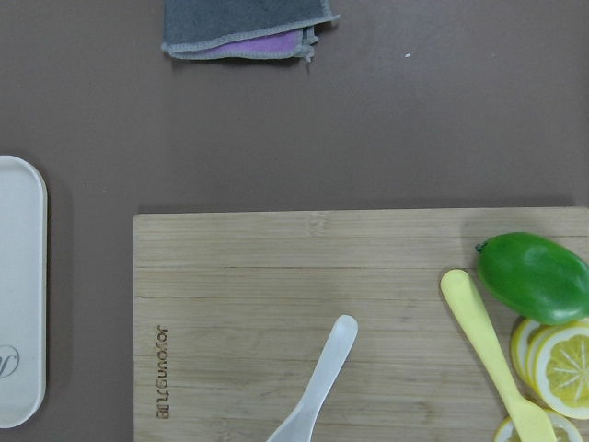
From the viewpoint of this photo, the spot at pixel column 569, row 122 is 30.6 cm away.
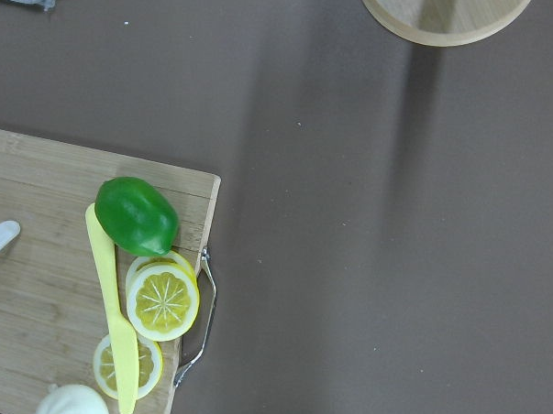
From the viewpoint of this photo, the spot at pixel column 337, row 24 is 35.5 cm away.
